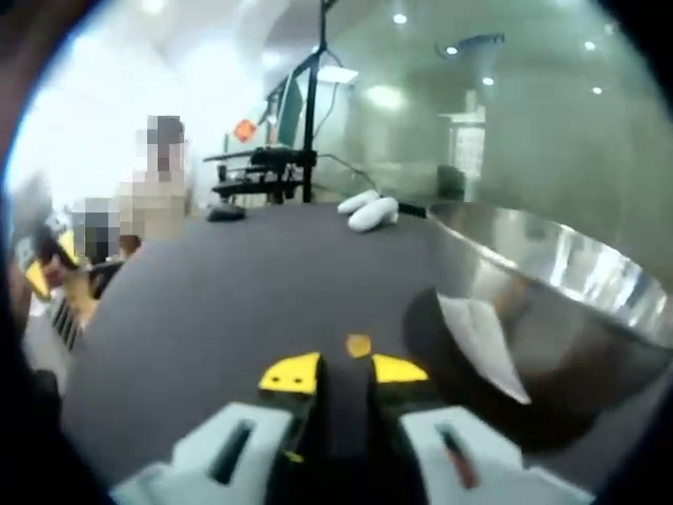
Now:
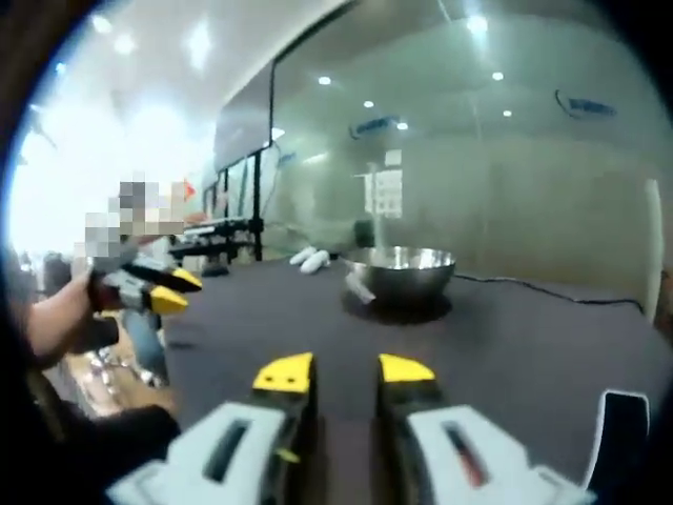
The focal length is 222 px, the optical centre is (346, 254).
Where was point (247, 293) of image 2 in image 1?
[238, 256]
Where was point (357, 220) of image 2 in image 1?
[440, 165]
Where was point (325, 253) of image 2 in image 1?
[391, 201]
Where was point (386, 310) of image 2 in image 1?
hidden
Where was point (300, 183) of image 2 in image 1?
[368, 113]
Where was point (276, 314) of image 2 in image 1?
[244, 331]
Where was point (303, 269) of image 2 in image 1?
[353, 223]
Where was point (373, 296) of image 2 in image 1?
[521, 392]
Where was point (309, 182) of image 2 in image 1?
[380, 111]
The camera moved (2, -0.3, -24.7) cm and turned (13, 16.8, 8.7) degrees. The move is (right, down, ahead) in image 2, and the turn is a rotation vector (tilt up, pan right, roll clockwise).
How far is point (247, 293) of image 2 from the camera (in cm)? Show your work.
Same point in image 1: (238, 256)
Lens distortion: too large to triangulate
Depth by eye ≈ 44.3 cm
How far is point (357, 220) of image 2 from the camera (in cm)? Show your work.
Same point in image 1: (440, 165)
Lens distortion: too large to triangulate
Depth by eye ≈ 88.2 cm
